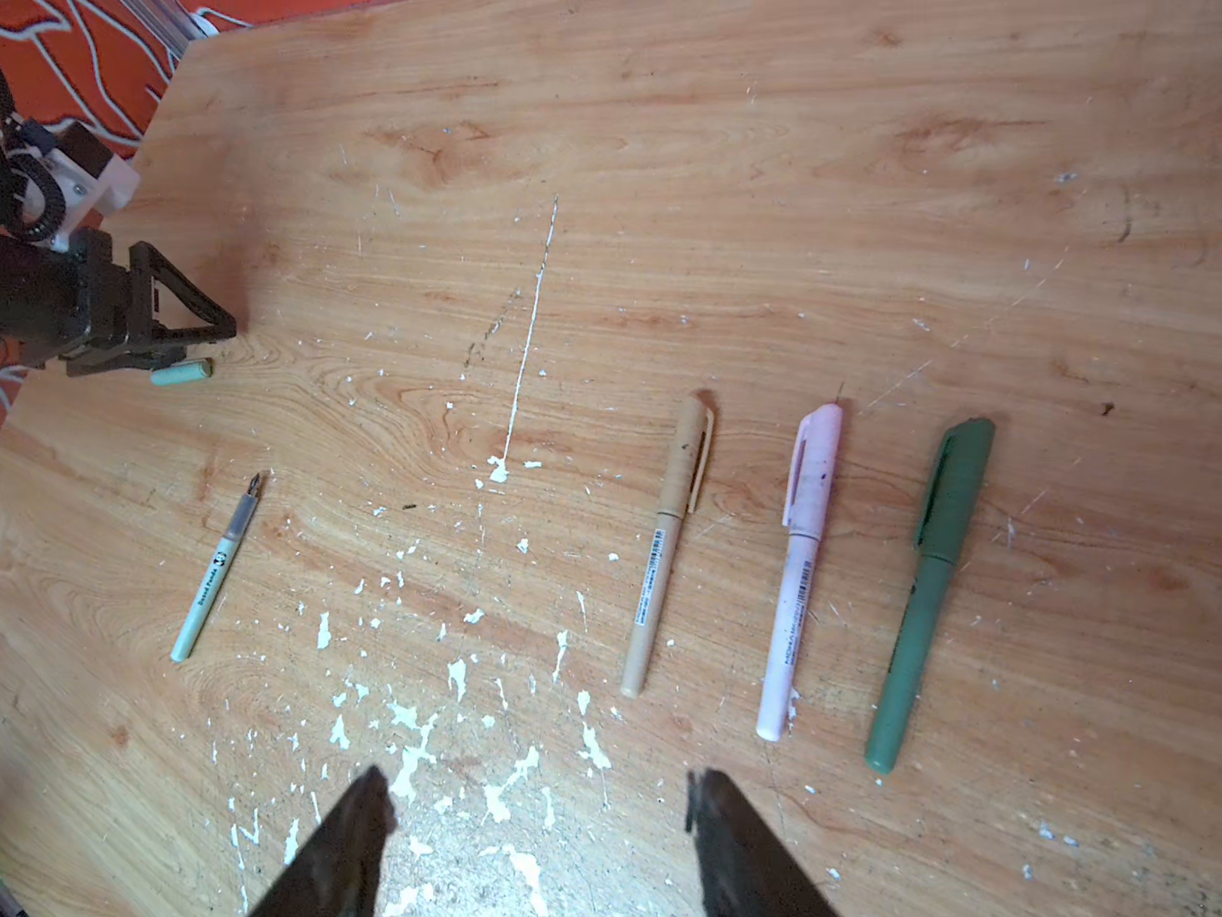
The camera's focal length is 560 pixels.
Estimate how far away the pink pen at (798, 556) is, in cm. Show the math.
Real size ≈ 13.7 cm
Edge pixels: (770, 740), (822, 406)
Size in pixels = √((822 - 770)² + (740 - 406)²) = 338 px
Depth = focal length × real size / size in pixels = 560 × 13.7 / 338 = 22.7 cm
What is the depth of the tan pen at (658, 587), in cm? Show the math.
Real size ≈ 13.6 cm
Edge pixels: (634, 696), (700, 401)
Size in pixels = √((700 - 634)² + (696 - 401)²) = 302 px
Depth = focal length × real size / size in pixels = 560 × 13.6 / 302 = 25.2 cm
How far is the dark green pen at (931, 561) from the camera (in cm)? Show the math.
Real size ≈ 13.8 cm
Edge pixels: (870, 766), (974, 418)
Size in pixels = √((974 - 870)² + (766 - 418)²) = 363 px
Depth = focal length × real size / size in pixels = 560 × 13.8 / 363 = 21.3 cm
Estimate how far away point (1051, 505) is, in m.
0.221
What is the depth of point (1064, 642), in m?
0.208
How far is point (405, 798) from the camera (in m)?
0.290
